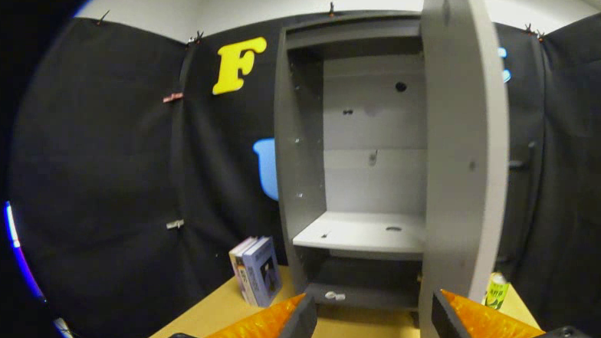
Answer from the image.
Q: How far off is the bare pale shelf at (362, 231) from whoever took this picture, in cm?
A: 64.1
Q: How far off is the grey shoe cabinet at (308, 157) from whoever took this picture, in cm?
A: 72.6
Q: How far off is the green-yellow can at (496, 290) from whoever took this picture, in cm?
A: 49.3
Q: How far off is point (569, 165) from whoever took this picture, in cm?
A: 55.6
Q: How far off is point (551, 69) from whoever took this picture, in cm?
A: 60.3
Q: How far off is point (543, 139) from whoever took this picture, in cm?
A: 69.4
